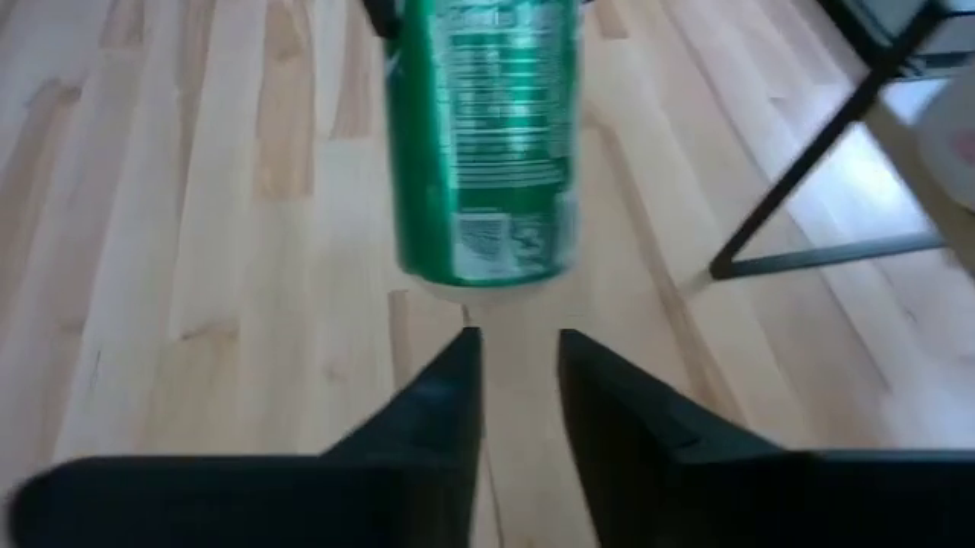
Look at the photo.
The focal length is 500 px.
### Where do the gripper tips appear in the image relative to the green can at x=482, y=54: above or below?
Below.

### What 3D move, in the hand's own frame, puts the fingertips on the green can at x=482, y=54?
1.1 cm left, 6.4 cm up, 5.6 cm forward.

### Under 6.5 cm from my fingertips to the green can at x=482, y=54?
No.

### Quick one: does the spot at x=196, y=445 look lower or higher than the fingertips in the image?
Lower.

